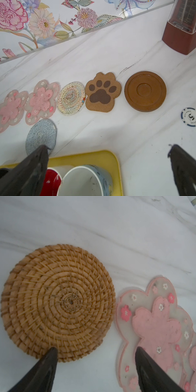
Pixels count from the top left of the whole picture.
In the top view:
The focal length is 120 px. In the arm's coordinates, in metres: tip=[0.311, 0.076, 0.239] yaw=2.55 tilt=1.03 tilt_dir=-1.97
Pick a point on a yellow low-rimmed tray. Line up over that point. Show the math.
Yellow low-rimmed tray: pixel (107, 156)
Where the gripper would land: (136, 156)
Error right in the image ≈ -0.067 m
Error up in the image ≈ 0.001 m
Image right, in the arm's axes = (cos(yaw), sin(yaw)) = (cos(2.55), sin(2.55)) = (-0.830, 0.558)
Image up, in the arm's axes = (-sin(yaw), cos(yaw)) = (-0.558, -0.830)
Move = error right * image right + error up * image up = -0.067 * (-0.830, 0.558) + 0.001 * (-0.558, -0.830) = (0.055, -0.038) m
Target = tip + move = (0.311, 0.076) + (0.055, -0.038) = (0.366, 0.038) m
Distance to move = sqrt(0.055^2 + (-0.038)^2) = 0.067 m
Lined up before moving (within 0.02 m)? 0.067 >= 0.02, so no
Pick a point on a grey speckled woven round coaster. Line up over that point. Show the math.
Grey speckled woven round coaster: pixel (41, 135)
Where the gripper would land: (136, 156)
Error right in the image ≈ -0.272 m
Error up in the image ≈ 0.053 m
Image right, in the arm's axes = (cos(yaw), sin(yaw)) = (cos(2.55), sin(2.55)) = (-0.830, 0.558)
Image up, in the arm's axes = (-sin(yaw), cos(yaw)) = (-0.558, -0.830)
Move = error right * image right + error up * image up = -0.272 * (-0.830, 0.558) + 0.053 * (-0.558, -0.830) = (0.196, -0.196) m
Target = tip + move = (0.311, 0.076) + (0.196, -0.196) = (0.507, -0.120) m
Distance to move = sqrt(0.196^2 + (-0.196)^2) = 0.277 m
Lined up before moving (within 0.02 m)? 0.277 >= 0.02, so no
